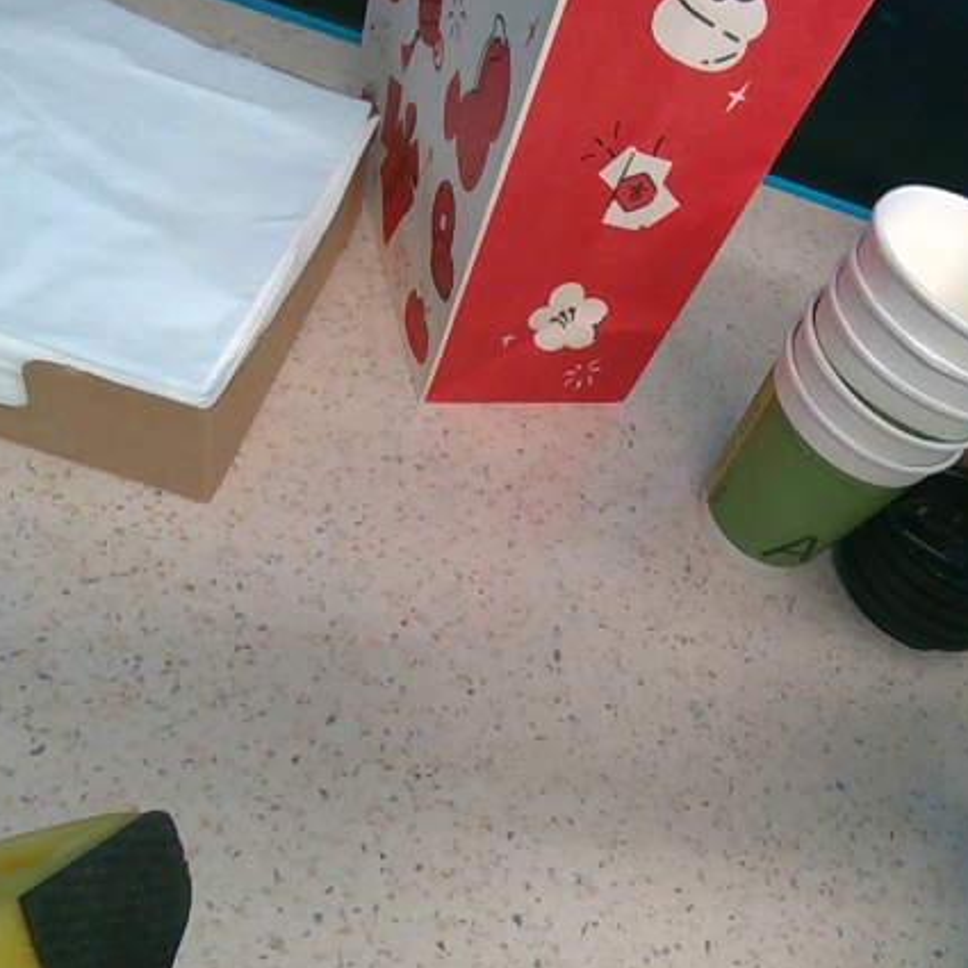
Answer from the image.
For alignment with the cup seen at [966, 283], what lateral step should the arm take? Round it. Answer: 5 inches to the right
Find the distance between the cup seen at [966, 283] and the camera. Round it. Answer: 14 inches
